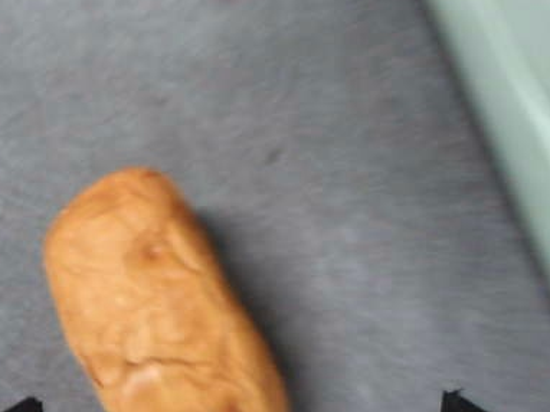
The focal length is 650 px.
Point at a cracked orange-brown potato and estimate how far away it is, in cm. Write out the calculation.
Pixel: (166, 329)
Edges: (87, 374), (234, 295)
Size in pixels = √((234 - 87)² + (374 - 295)²) = 167 px
Actual size ≈ 4.4 cm
Depth = focal length × actual size / size in pixels = 650 × 4.4 / 167 = 17.1 cm
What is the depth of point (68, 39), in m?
0.246
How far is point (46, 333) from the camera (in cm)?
21.3
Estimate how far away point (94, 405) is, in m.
0.207
